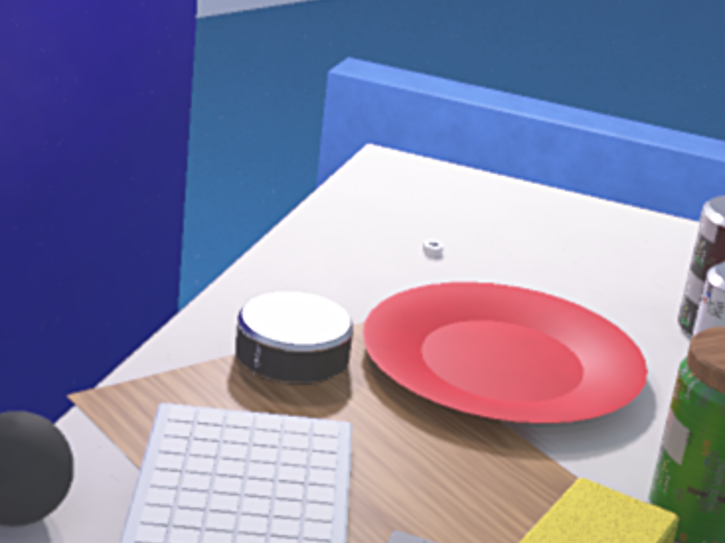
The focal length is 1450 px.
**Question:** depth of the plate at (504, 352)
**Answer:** 1113 mm

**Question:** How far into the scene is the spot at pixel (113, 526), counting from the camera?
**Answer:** 871 mm

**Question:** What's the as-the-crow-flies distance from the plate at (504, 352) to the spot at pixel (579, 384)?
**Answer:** 66 mm

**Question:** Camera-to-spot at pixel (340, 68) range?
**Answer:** 2719 mm

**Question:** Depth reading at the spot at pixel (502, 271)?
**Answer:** 1256 mm

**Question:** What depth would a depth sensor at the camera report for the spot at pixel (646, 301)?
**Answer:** 1235 mm

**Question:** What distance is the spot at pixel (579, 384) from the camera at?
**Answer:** 1080 mm

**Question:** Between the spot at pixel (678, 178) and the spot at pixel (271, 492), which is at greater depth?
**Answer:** the spot at pixel (678, 178)

